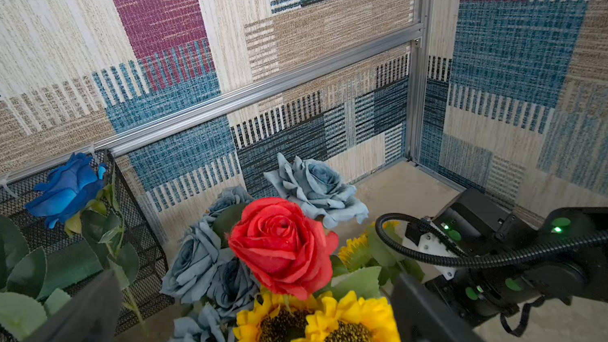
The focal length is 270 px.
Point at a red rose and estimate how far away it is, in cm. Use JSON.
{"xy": [280, 242], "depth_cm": 20.1}
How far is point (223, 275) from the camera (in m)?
0.27
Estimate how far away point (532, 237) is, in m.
0.28
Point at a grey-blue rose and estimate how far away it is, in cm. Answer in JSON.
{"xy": [307, 181], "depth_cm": 24.3}
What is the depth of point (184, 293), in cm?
25.0
